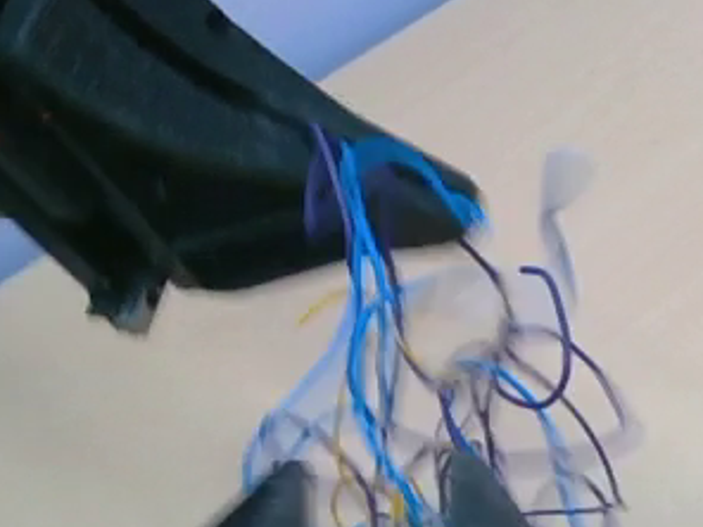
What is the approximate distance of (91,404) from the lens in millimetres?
569

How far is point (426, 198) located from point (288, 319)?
1.086 feet

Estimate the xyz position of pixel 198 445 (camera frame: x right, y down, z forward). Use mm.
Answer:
(-84, 100, 513)

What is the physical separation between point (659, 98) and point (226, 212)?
17.62 inches

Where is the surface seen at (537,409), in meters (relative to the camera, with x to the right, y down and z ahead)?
(0.091, 0.072, 0.452)

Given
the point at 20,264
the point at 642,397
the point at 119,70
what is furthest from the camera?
the point at 20,264

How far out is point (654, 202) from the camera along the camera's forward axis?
1.773ft

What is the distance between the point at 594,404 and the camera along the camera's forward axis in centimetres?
44.5

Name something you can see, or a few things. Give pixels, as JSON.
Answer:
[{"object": "cables", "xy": [404, 399]}]

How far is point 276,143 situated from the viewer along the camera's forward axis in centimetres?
23.6

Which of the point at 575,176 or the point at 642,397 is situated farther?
the point at 575,176

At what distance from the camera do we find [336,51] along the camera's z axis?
0.84 meters

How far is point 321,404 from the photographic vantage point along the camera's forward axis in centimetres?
50.6

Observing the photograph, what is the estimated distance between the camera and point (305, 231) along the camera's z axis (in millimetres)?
247

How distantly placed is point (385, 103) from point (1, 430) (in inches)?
14.09

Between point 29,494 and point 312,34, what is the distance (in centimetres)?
46.4

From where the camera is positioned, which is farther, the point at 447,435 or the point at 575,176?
the point at 575,176

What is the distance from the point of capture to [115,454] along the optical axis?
528mm
